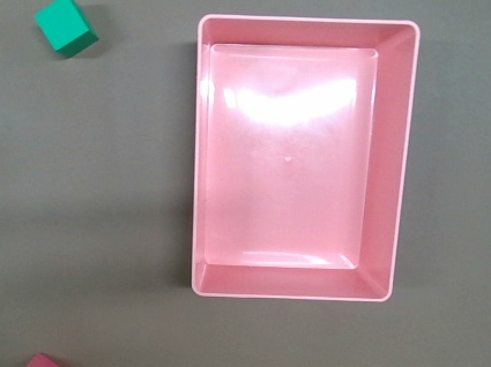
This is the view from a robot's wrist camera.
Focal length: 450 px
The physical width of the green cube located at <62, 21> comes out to 5.0 cm.
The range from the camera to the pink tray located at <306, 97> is 58.7 cm.
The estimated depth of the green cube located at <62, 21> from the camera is 52.9 cm.
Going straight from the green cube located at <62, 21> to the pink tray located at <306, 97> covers 31.7 cm.
